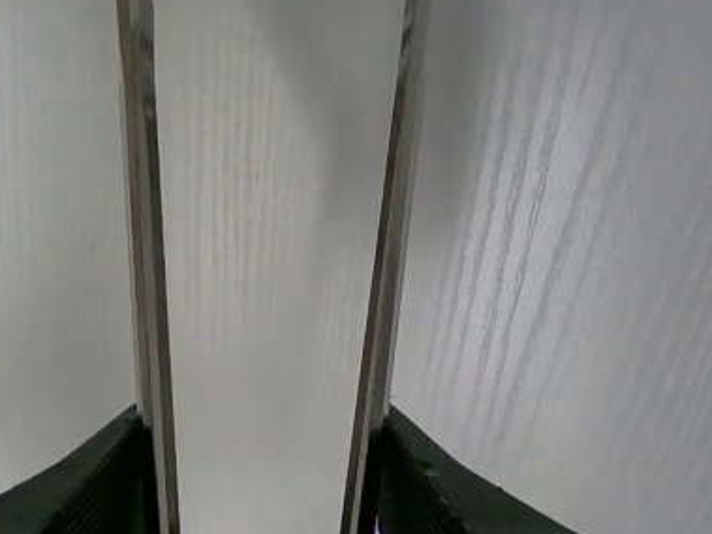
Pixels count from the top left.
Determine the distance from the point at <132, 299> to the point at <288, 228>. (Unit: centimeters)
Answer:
~5.7 cm.
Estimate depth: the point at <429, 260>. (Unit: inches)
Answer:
~8.5 in.
